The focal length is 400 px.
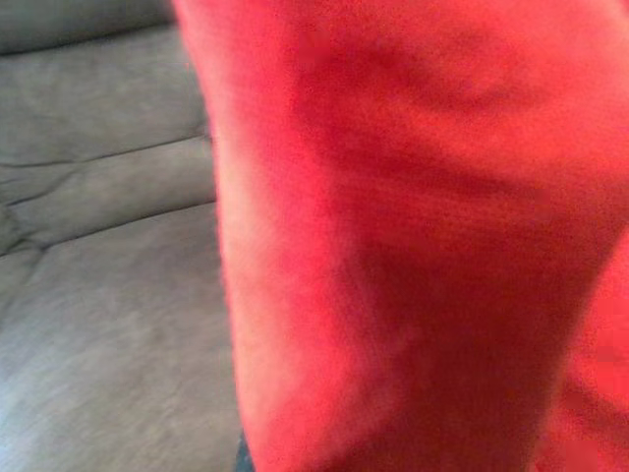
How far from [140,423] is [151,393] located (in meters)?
0.031

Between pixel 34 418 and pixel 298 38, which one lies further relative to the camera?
pixel 34 418

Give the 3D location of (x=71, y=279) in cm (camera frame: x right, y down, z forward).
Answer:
(-38.0, 7.0, 62.1)

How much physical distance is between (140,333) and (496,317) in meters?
0.532

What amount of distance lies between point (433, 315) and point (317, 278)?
0.62 inches

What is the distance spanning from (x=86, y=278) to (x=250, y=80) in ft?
2.171

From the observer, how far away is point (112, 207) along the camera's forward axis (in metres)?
0.720

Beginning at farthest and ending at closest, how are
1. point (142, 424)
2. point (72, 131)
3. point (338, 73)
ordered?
point (72, 131) > point (142, 424) > point (338, 73)

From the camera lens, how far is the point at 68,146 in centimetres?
68.6

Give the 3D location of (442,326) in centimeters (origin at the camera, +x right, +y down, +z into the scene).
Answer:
(1.6, 1.2, 5.3)

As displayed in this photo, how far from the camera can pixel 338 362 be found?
0.055m

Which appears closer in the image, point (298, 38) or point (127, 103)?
point (298, 38)

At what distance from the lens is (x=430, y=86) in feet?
0.161

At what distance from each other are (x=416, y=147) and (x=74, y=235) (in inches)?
32.15

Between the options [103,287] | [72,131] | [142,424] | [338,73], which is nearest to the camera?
[338,73]

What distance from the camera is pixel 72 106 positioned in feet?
2.197

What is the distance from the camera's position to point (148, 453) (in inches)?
16.37

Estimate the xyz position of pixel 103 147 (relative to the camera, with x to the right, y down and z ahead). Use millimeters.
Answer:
(-369, -151, 695)

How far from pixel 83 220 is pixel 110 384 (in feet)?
1.233

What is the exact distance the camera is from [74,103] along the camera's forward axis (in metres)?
0.669

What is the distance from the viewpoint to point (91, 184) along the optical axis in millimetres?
708

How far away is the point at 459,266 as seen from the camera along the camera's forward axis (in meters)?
0.051

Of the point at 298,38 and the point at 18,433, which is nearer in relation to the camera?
the point at 298,38
